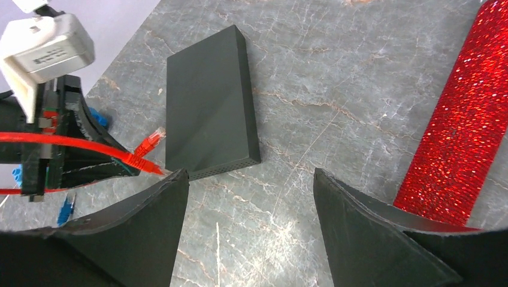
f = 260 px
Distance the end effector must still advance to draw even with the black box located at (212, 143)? About 7.9 centimeters.
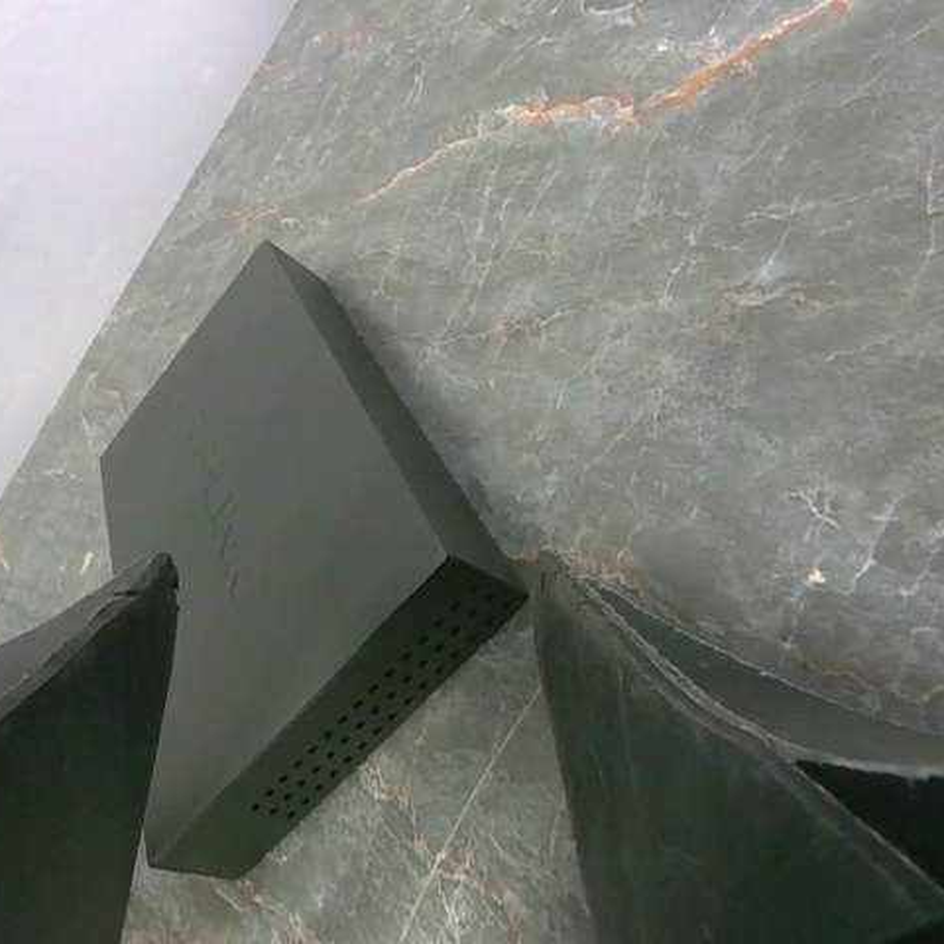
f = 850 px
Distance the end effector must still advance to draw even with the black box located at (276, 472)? About 5.1 centimeters.
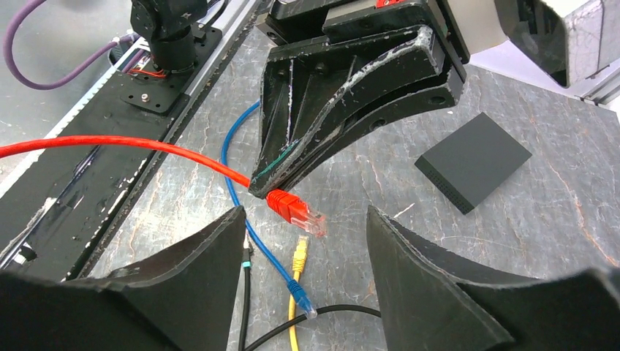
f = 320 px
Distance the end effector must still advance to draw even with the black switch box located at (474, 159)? About 22.8 centimeters.
